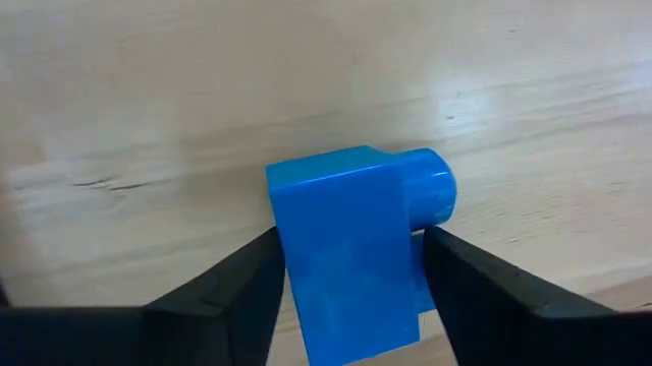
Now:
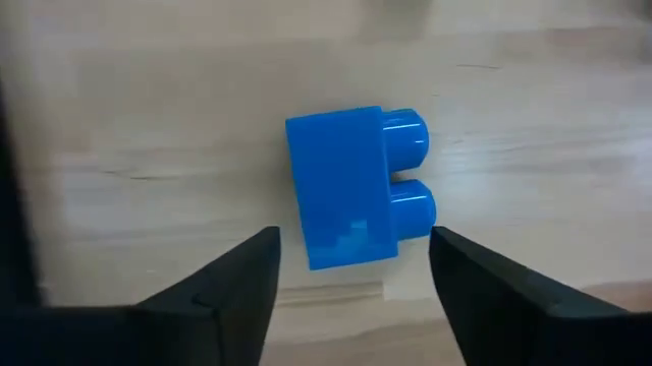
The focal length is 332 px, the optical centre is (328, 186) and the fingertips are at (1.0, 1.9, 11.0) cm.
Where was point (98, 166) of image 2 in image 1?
[67, 175]
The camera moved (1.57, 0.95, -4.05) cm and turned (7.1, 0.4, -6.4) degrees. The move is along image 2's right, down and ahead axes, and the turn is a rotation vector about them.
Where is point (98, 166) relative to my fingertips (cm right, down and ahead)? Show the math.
In image 1: (67, 175)
Lens distortion: small
Without the rotation = (67, 175) rotated by (-7.1, -0.4, 6.4) degrees = (64, 187)
Disparity in x = 64 − 98 = -34 px
Pixels from centre = 64 − 328 = -264 px
Depth = (focal length × move right − pixels from centre × move ahead) / disparity = (332 × 1.57 − (-264) × (-4.05)) / (-34) = (521.24 − 1069.2) / (-34) = -547.96 / (-34) = 16.1 cm
Right of the camera = (x − centre x) × depth / focal length = (98 − 328) × 16.1 / 332 = -11.2 cm
Down from the camera = (y − centre y) × depth / focal length = (166 − 186) × 16.1 / 332 = -1.0 cm
Offset = (right, down, depth) − fingertips = (-11.2, -1.0, 16.1) − (1.0, 1.9, 11.0) = (-12.2, -2.9, 5.1) cm
Between the fingers? no
